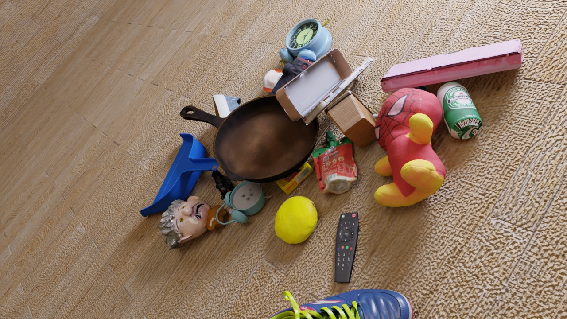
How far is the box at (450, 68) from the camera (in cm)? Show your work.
Endpoints: (380, 80), (521, 53)
Physical span ≈ 25.9 cm
Apparent span = √((521 − 380)² + (80 − 53)²) = 144 px
Focal length ≈ 410 px
Depth = focal length × physical span / apparent span = 410 × 25.9 / 144 = 73.7 cm
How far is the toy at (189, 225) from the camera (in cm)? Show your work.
Endpoints: (162, 233), (219, 205)
Physical span ≈ 14.2 cm
Apparent span = √((219 − 162)² + (233 − 205)²) = 64 px
Depth = focal length × physical span / apparent span = 410 × 14.2 / 64 = 91.0 cm
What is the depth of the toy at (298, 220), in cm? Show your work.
Endpoints: (296, 196), (296, 243)
Physical span ≈ 9.0 cm
Apparent span = 243 − 196 = 47 px
Depth = focal length × physical span / apparent span = 410 × 9.0 / 47 = 78.5 cm
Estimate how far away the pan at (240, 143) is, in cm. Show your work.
Endpoints: (180, 112), (315, 142)
Physical span ≈ 30.3 cm
Apparent span = √((315 − 180)² + (142 − 112)²) = 138 px
Depth = focal length × physical span / apparent span = 410 × 30.3 / 138 = 90.0 cm
